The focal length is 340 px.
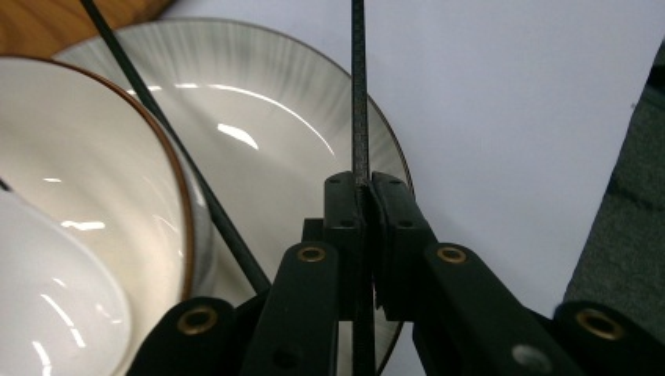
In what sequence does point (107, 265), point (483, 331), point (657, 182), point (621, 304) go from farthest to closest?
point (657, 182), point (621, 304), point (107, 265), point (483, 331)

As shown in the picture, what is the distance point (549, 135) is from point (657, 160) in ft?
3.461

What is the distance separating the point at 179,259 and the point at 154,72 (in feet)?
0.290

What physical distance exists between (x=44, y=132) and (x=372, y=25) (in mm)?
155

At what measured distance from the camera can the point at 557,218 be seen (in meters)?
0.153

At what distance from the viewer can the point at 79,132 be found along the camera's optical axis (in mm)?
113

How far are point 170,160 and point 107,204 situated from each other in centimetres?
6.6

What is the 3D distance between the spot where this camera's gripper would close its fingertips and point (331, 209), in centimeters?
2.9

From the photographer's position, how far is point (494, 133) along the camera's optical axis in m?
0.166

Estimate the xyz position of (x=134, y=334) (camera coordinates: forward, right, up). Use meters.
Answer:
(0.112, -0.066, -0.049)

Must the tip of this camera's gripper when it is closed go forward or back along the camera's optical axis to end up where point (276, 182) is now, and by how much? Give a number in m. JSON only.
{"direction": "forward", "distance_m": 0.034}

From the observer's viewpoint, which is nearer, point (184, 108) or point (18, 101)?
point (18, 101)

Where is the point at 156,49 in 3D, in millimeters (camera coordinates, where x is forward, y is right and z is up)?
(150, -78, 61)

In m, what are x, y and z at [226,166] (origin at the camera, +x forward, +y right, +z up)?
(0.149, -0.046, 0.009)

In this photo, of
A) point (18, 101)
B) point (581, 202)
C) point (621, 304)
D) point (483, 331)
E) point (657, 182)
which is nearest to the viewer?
point (483, 331)

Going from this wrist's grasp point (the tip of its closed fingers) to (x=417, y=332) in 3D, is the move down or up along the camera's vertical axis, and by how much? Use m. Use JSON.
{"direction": "down", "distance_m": 0.027}

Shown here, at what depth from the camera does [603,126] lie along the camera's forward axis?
170mm

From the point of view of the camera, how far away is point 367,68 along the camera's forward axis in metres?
0.177

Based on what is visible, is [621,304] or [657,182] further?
[657,182]

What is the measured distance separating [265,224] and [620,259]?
998 mm

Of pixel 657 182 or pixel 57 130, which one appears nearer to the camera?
pixel 57 130

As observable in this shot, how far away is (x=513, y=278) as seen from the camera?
0.472 feet

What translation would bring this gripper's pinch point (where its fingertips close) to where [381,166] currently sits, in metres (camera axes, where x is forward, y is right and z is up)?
(0.008, 0.009, 0.014)

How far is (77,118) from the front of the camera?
0.348 ft

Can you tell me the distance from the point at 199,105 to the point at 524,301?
6.51 inches

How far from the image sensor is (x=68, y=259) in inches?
4.24

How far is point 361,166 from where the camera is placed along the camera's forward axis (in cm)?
10.6
